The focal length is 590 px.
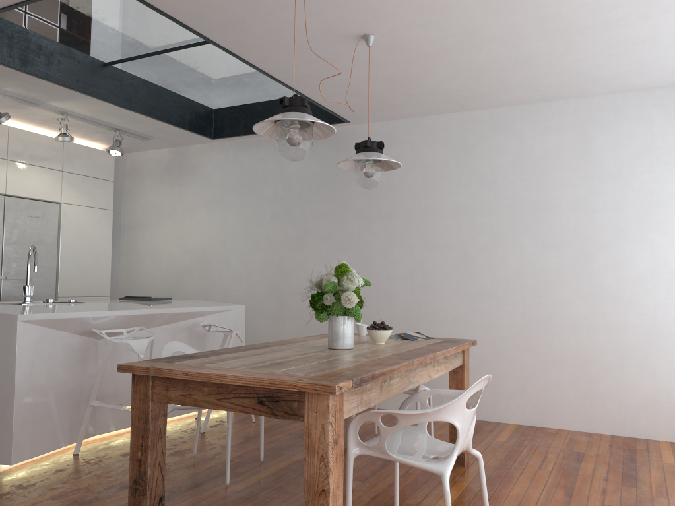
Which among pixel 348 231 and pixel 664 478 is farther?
pixel 348 231

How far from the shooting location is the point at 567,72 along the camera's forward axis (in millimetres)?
3936

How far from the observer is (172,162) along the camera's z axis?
625 cm

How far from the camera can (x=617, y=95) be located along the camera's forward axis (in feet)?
14.2

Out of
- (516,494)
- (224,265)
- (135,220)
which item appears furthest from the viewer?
(135,220)

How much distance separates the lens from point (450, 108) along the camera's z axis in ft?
15.7

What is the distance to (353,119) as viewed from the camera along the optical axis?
16.8 feet

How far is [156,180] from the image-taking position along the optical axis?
6.34 metres

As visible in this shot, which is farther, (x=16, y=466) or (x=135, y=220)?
(x=135, y=220)

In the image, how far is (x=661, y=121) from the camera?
13.7ft

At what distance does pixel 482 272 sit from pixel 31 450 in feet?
11.0

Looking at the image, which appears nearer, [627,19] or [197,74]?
[627,19]

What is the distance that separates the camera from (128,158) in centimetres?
655

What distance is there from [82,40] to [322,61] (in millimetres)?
1840

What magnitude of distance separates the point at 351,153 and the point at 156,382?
11.2ft

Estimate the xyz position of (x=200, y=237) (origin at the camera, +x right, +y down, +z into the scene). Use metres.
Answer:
(-1.41, -0.16, 6.03)

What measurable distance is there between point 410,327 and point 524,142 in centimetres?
176

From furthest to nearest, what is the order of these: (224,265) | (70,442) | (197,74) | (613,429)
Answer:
(224,265) > (197,74) > (613,429) > (70,442)

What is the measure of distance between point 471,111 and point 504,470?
9.27ft

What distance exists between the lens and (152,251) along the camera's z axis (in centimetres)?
632

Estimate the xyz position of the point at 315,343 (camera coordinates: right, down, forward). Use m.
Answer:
(-0.12, 0.50, 3.22)

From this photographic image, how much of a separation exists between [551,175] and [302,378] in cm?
323

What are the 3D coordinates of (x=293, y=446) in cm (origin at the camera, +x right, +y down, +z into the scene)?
(-28, 127, 383)
